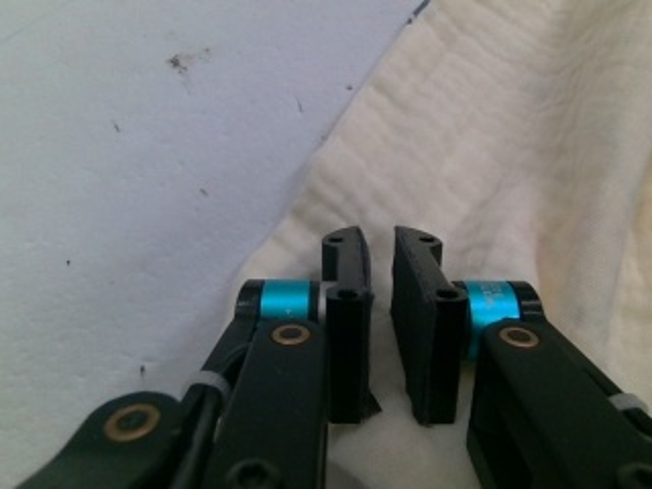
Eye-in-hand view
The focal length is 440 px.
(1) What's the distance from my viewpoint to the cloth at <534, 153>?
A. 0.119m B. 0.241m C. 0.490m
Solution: A
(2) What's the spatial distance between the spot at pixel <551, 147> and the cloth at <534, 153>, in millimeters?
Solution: 5mm.
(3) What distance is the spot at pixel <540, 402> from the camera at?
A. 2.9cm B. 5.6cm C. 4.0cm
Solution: B
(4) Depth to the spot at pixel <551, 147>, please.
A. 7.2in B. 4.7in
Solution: B
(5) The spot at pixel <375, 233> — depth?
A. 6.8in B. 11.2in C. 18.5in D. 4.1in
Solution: D
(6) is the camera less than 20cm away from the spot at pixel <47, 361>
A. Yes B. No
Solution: A
